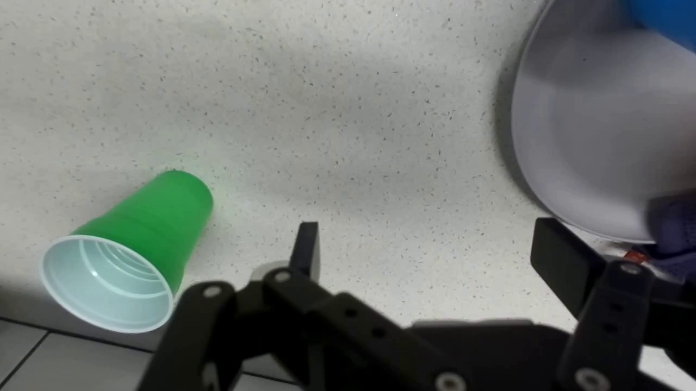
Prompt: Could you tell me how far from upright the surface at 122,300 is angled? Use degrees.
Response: 24°.

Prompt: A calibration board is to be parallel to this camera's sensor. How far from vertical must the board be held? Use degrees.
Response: 57°.

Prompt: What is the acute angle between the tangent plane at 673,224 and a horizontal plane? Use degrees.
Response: 8°.

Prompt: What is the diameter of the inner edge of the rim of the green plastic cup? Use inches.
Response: 4 inches.

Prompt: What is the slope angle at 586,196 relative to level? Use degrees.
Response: 12°.

